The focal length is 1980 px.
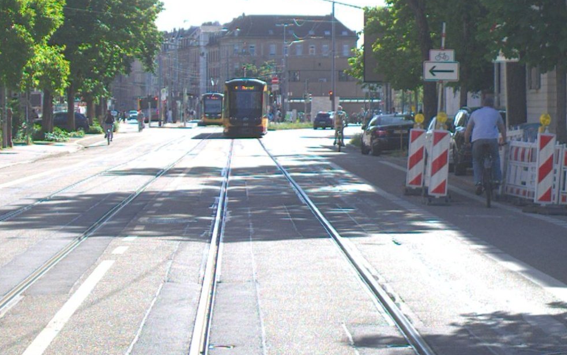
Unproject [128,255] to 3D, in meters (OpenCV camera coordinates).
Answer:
(-1.60, 0.80, 20.47)

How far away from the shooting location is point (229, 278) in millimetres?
18529

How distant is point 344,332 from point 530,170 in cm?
2265

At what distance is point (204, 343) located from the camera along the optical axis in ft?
43.4

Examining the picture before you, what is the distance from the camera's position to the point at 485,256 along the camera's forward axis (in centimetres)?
2080

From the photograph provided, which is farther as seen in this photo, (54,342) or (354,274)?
(354,274)

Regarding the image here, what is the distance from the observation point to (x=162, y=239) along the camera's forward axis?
75.8 ft

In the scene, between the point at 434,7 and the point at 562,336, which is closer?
the point at 562,336

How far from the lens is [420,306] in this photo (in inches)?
620

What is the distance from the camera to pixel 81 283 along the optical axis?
17.4 metres

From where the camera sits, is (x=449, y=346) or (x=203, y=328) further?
(x=203, y=328)

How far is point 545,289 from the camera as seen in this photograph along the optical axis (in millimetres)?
16892

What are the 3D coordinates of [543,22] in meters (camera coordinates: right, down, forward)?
(4.80, -2.83, 36.62)

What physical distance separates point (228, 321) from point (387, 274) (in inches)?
169

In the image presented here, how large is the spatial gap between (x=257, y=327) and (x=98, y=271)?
5045 millimetres

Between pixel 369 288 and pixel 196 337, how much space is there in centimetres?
382

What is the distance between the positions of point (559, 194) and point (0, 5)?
47067 mm

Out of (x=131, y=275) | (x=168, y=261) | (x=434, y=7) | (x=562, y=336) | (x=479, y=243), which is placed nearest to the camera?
(x=562, y=336)

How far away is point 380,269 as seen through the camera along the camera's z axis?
19.3m

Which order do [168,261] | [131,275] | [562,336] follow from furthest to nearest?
[168,261], [131,275], [562,336]

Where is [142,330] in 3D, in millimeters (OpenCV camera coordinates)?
(-983, 1055, 13837)

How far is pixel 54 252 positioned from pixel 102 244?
1206 mm

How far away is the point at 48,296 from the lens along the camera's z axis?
1634 centimetres
